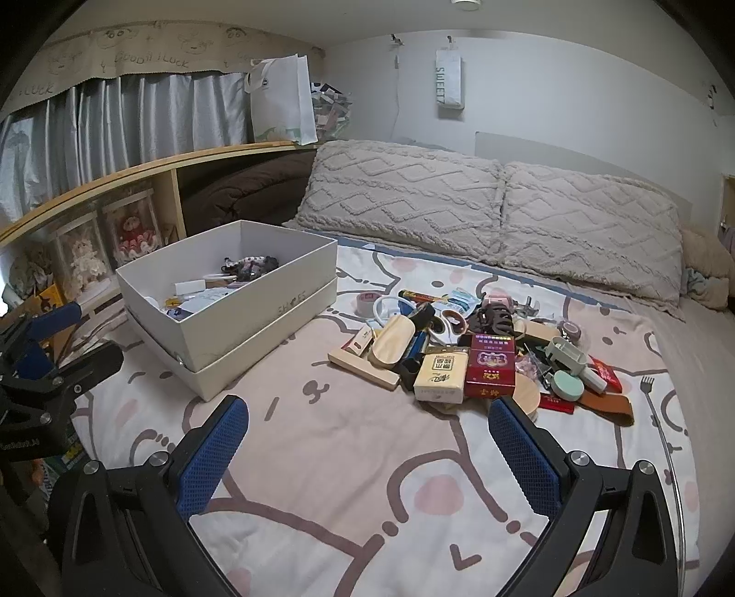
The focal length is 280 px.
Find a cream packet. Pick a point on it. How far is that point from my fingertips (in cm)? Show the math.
Where the fingertips would meet: pixel (372, 395), depth ≈ 12.9 cm
Cream packet: pixel (440, 378), depth ≈ 29.5 cm
Ahead = object depth - fingertip depth = 29.5 - 12.9 = 16.6 cm
Right of the fingertips ≈ 7.5 cm
Down from the fingertips ≈ 2.9 cm
Total distance = √(ahead² + right² + down²) = √(16.6² + 7.5² + 2.9²) = 18.4 cm
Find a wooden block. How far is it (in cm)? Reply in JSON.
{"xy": [365, 368], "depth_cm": 34.8}
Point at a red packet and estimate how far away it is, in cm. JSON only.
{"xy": [490, 370], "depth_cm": 29.2}
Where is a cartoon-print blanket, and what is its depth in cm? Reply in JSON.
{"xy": [349, 496], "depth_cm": 21.2}
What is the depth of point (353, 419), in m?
0.294
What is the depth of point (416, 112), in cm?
109.0
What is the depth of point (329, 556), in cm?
16.1
